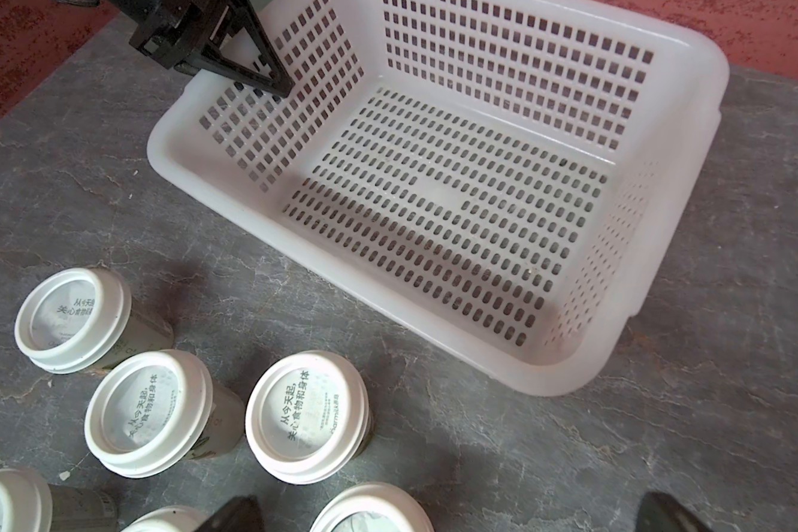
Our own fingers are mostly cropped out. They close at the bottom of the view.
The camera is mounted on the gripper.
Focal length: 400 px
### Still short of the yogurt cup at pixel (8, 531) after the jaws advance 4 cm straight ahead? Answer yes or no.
Yes.

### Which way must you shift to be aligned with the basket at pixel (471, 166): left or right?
Right.

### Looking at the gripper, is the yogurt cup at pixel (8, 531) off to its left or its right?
Left.

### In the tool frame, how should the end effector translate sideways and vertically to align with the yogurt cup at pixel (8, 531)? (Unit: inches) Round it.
Left 10 in; down 5 in.

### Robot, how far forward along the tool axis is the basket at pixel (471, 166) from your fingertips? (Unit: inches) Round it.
Roughly 13 in.

